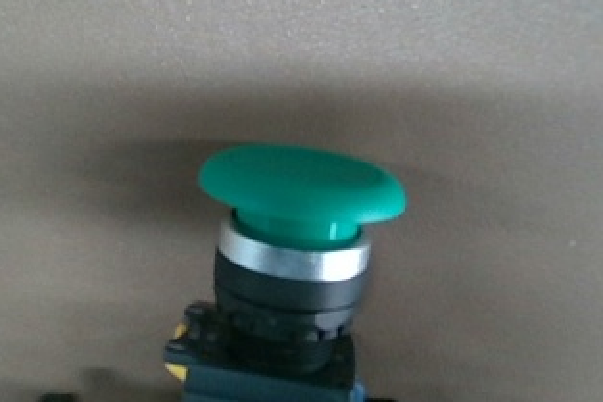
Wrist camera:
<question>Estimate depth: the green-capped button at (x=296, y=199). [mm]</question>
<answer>It's about 133 millimetres away.</answer>
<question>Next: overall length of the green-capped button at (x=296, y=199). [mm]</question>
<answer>Estimated 37 millimetres.</answer>
